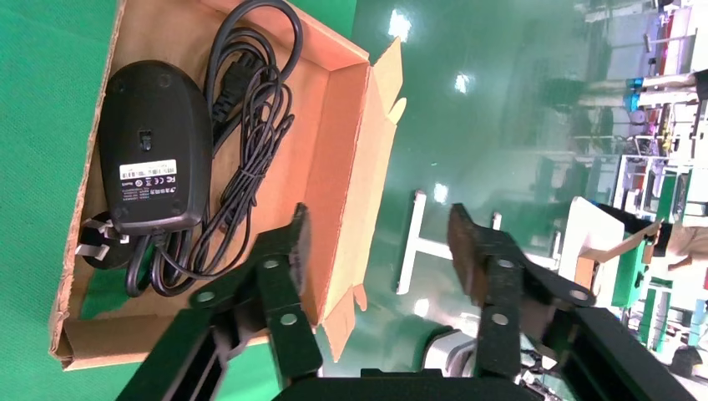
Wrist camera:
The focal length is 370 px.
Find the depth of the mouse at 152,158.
approx. 19.9 cm
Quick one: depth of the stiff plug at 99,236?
approx. 21.0 cm
